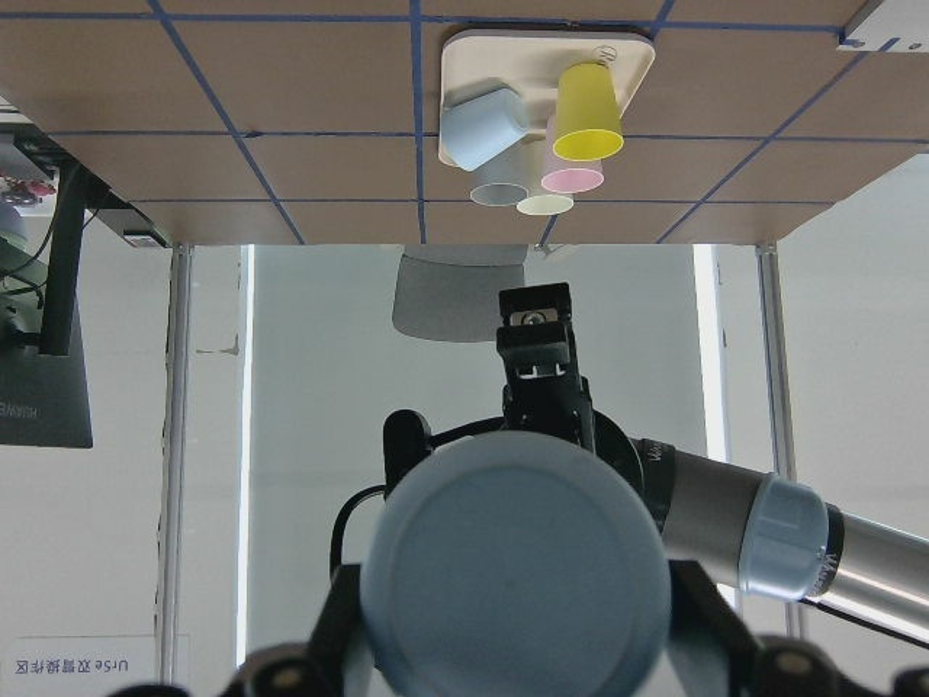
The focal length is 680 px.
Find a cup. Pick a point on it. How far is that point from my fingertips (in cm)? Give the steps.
Where the fingertips would meet: pixel (517, 591), depth ~ 16.0 cm
Cup: pixel (482, 127), depth ~ 77.2 cm
Ahead = object depth - fingertip depth = 77.2 - 16.0 = 61.2 cm
Right of the fingertips ~ 0.5 cm
Down from the fingertips ~ -31.1 cm
Total distance = sqrt(ahead**2 + right**2 + down**2) = sqrt(61.2**2 + 0.5**2 + (-31.1)**2) = 68.7 cm
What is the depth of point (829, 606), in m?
0.453
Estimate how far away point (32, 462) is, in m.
2.316
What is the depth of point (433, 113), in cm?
83.6
